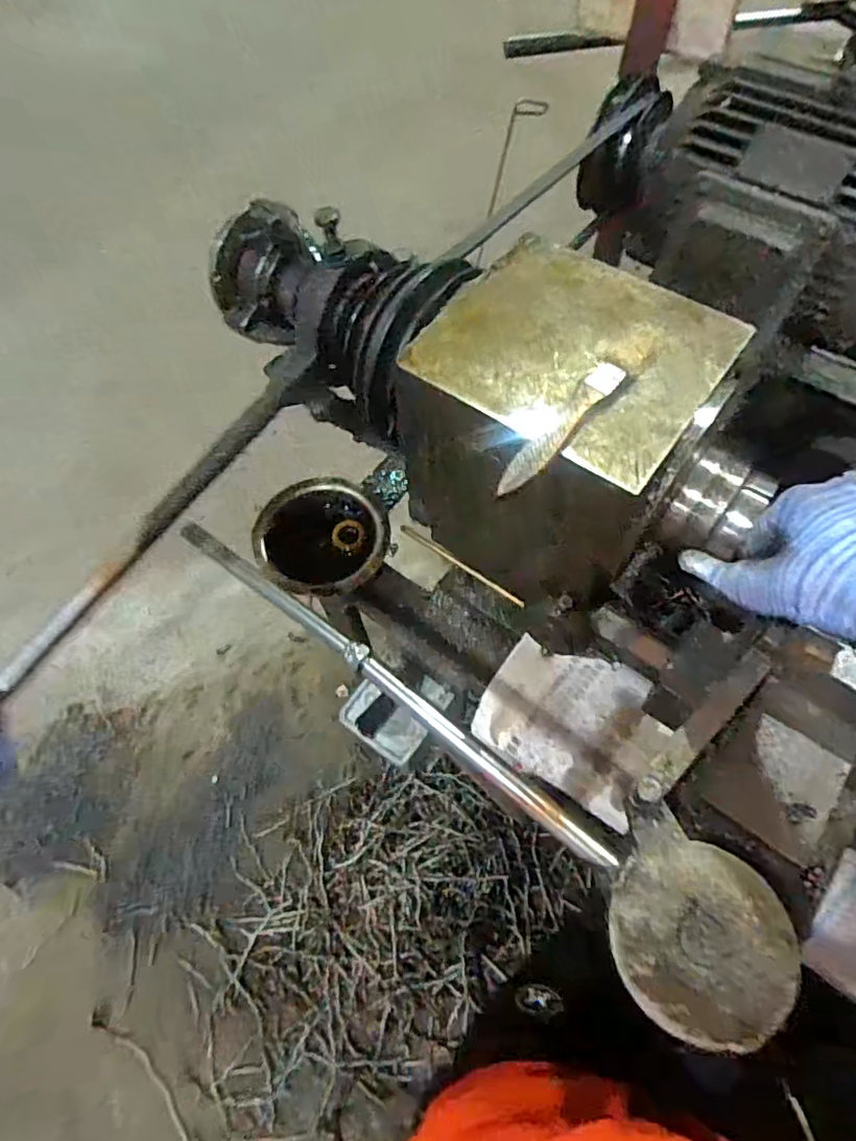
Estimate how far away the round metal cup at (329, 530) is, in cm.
62.1
